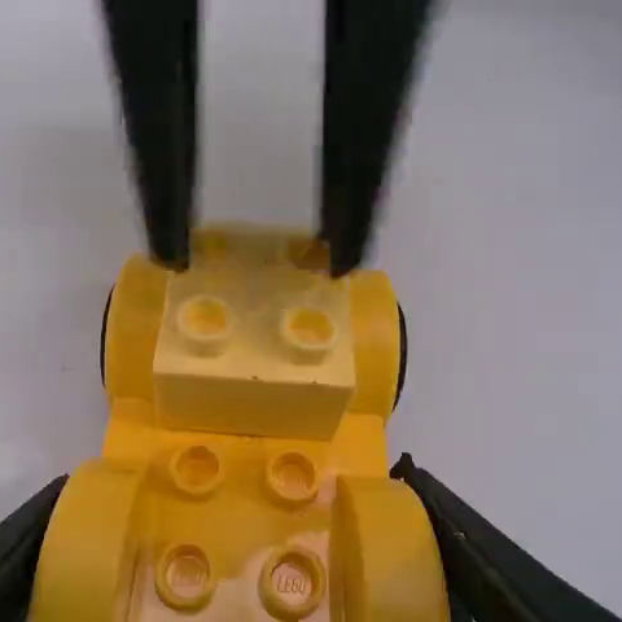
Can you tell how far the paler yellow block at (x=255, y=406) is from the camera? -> about 8 centimetres
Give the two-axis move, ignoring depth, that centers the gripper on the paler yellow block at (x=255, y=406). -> right: 0 centimetres, then up: 2 centimetres
